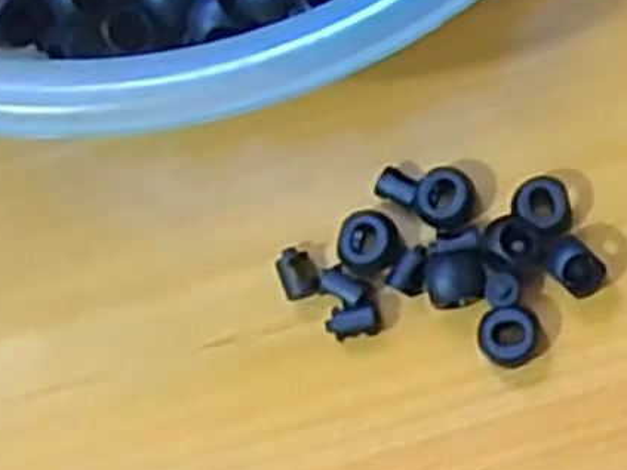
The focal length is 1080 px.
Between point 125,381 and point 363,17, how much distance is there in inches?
5.53

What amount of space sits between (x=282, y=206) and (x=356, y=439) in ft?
0.233

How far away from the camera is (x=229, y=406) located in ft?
1.041

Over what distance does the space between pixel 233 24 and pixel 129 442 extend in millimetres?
123

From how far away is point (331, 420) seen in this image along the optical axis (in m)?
0.309

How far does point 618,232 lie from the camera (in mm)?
301

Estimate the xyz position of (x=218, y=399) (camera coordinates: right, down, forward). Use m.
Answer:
(-0.025, 0.046, 0.318)

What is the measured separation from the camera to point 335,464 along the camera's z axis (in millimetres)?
307

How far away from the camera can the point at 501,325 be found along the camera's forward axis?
29.4 cm

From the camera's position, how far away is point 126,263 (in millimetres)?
333

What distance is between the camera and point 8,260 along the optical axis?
13.44 inches

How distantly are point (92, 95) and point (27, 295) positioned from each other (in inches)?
4.23

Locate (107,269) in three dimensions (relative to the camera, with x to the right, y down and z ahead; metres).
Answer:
(-0.058, 0.010, 0.334)

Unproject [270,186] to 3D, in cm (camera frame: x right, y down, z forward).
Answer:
(-1.1, -1.5, 32.7)

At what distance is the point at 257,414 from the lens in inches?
12.40

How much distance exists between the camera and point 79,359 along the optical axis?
0.332 m
